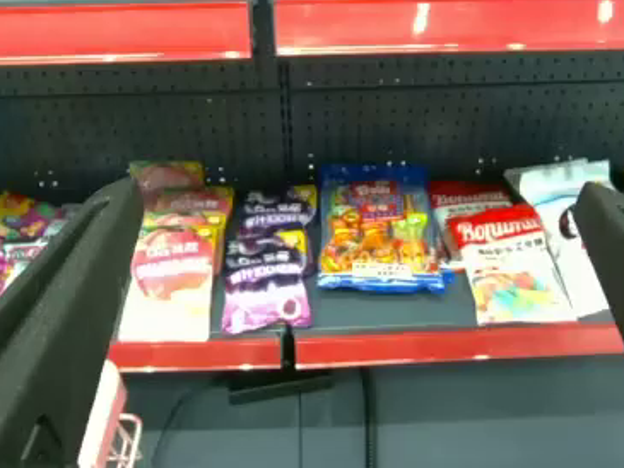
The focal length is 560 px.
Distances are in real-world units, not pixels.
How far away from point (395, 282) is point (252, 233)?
0.22m

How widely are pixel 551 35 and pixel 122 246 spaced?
386mm

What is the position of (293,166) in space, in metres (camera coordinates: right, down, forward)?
(-0.026, -0.105, 0.873)

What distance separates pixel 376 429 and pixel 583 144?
609 mm

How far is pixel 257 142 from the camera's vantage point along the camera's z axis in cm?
84.0

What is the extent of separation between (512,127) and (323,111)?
28.9cm

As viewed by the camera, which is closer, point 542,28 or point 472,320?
point 542,28

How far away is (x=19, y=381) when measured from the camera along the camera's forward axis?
80mm

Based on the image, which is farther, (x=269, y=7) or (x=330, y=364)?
(x=330, y=364)

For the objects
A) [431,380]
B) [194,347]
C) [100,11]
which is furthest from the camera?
[431,380]

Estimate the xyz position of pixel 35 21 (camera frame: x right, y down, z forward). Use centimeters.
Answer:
(-19.9, -15.4, 40.2)

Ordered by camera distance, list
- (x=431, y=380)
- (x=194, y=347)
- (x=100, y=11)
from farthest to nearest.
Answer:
(x=431, y=380) → (x=194, y=347) → (x=100, y=11)

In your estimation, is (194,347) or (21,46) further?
(194,347)

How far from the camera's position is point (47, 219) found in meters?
0.84

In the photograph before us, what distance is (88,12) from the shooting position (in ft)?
1.30

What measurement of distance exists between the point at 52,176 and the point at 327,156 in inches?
16.93

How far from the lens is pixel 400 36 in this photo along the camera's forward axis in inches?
15.79

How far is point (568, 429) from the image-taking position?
1017 millimetres

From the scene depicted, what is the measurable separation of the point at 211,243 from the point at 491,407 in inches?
25.36

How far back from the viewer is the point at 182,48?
1.333 ft

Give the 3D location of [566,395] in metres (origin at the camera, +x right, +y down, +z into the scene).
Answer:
(0.495, 0.313, 1.063)

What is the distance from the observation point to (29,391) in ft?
0.26

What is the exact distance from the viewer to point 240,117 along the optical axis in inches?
31.79
